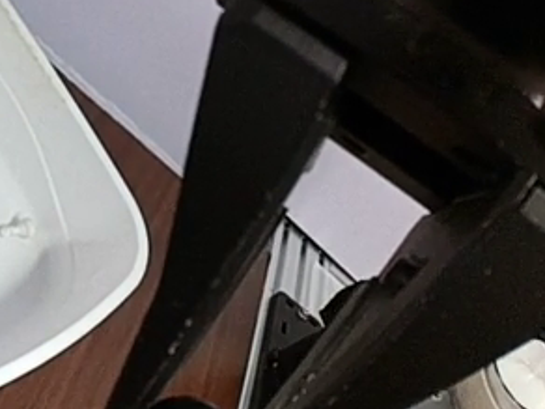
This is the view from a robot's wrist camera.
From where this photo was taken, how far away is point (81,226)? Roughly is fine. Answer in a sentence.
Looking through the camera, point (81,226) is about 43 centimetres away.
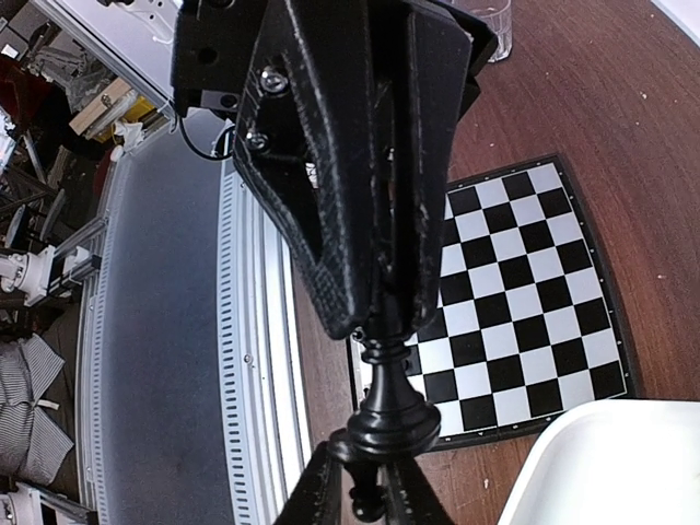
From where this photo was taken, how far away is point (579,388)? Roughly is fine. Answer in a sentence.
Looking through the camera, point (579,388) is about 28 centimetres away.
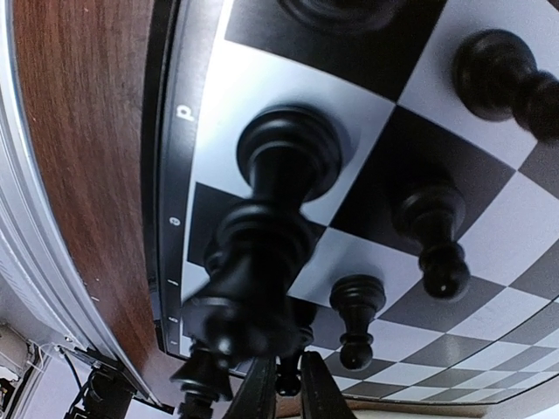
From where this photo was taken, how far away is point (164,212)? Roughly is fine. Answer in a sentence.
Looking through the camera, point (164,212) is about 7 centimetres away.
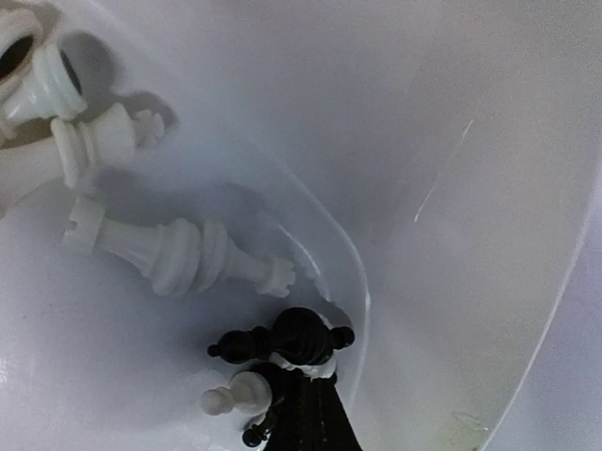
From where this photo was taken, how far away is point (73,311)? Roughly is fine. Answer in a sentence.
Looking through the camera, point (73,311) is about 6 centimetres away.
